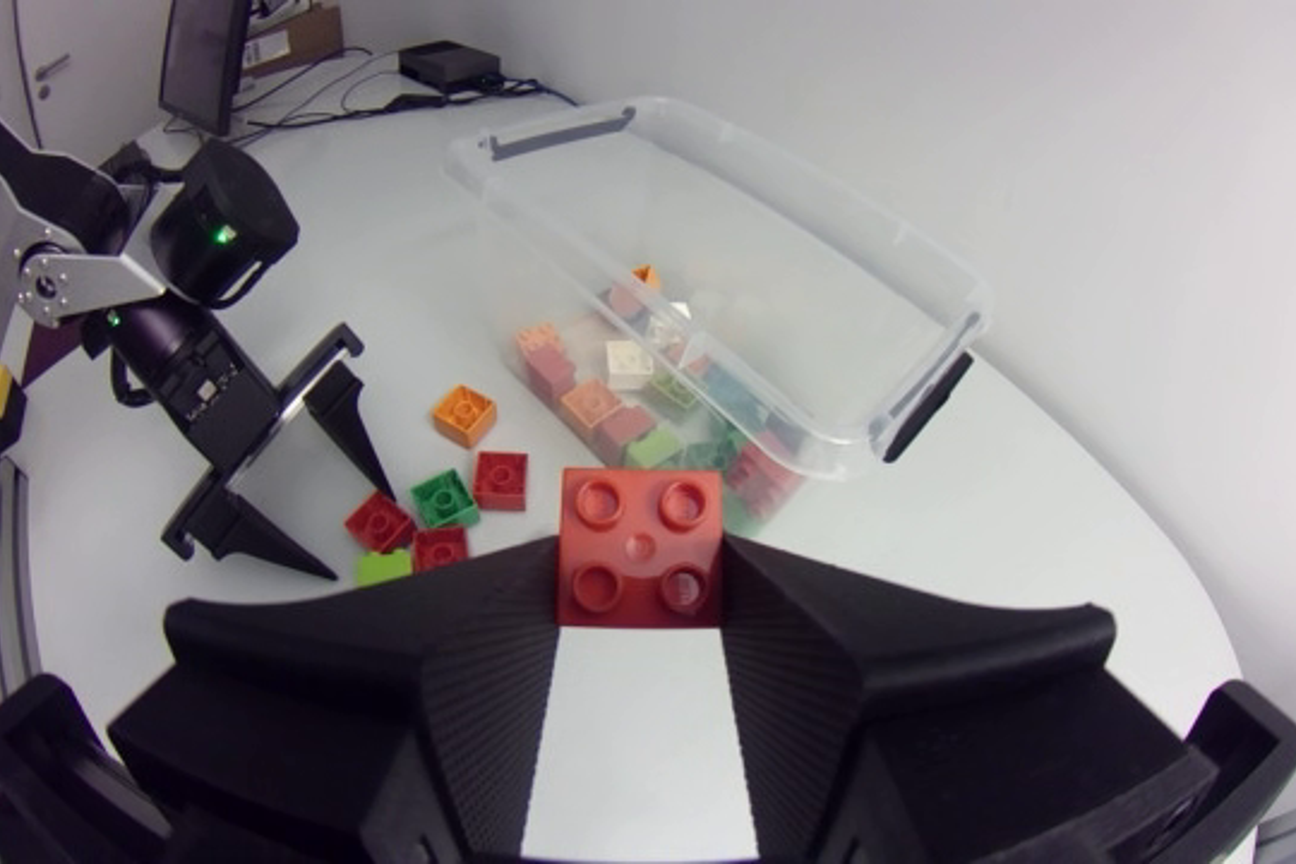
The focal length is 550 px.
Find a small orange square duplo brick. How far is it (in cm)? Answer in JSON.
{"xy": [639, 524], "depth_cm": 9.6}
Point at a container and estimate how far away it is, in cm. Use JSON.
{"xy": [800, 310], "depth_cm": 35.7}
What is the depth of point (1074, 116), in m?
0.328
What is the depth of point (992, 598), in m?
0.324
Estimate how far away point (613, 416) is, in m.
0.306
